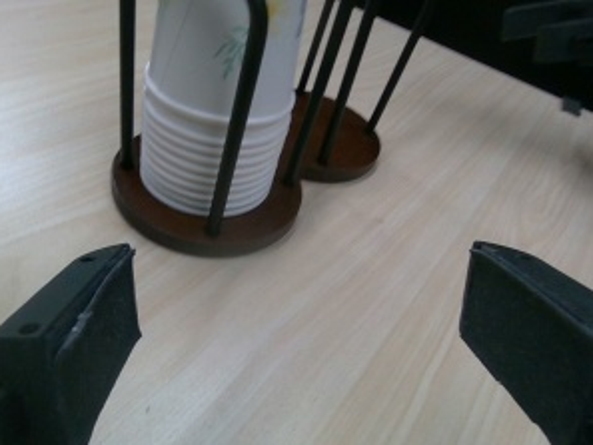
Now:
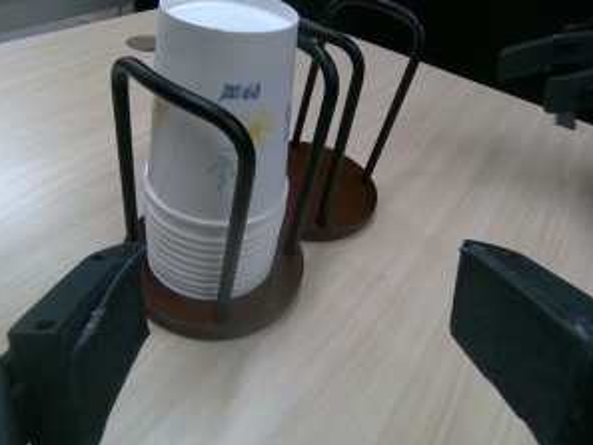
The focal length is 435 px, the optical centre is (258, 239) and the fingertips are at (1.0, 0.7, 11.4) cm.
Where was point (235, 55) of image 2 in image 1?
out of view
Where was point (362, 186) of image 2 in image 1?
[365, 136]
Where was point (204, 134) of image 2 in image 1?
[214, 9]
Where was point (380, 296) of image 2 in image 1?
[377, 237]
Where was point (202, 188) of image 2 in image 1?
[206, 74]
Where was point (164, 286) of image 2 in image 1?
[155, 198]
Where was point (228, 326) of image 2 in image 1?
[219, 242]
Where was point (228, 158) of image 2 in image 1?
[237, 39]
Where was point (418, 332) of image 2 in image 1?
[415, 273]
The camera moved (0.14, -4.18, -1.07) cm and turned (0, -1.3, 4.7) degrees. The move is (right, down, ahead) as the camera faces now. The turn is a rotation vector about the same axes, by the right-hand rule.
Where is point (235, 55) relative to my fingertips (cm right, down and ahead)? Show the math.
Same point in image 1: out of view, so can't triangulate
Estimated depth: about 15.0 cm
Right of the camera = (x - centre x) * depth / focal length = (235 - 258) * 15.0 / 435 = -0.8 cm
Down from the camera = (y - centre y) * depth / focal length = (55 - 239) * 15.0 / 435 = -6.3 cm
Offset = (right, down, depth) - fingertips = (-0.8, -6.3, 15.0) - (1.0, 0.7, 11.4) = (-1.8, -7.0, 3.6) cm
Between the fingers? no
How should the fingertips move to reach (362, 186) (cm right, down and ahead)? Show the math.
Same point in image 1: (365, 136)
Lens distortion: small
With the camera's turn undone = (365, 136) rotated by (0, 1.3, -4.7) degrees = (367, 127)
Parallax in y = 127 - 186 = -59 px
Pixels from centre = 127 - 239 = -112 px
Depth = (focal length * move down - pixels from centre * move ahead) / parallax = (435 * (-4.18) - (-112) * (-1.07)) / (-59) = (-1818.3 - 119.84) / (-59) = -1938.14 / (-59) = 32.8 cm
Right of the camera = (x - centre x) * depth / focal length = (362 - 258) * 32.8 / 435 = 7.8 cm
Down from the camera = (y - centre y) * depth / focal length = (186 - 239) * 32.8 / 435 = -4.0 cm
Offset = (right, down, depth) - fingertips = (7.8, -4.0, 32.8) - (1.0, 0.7, 11.4) = (6.8, -4.7, 21.4) cm
Between the fingers? no
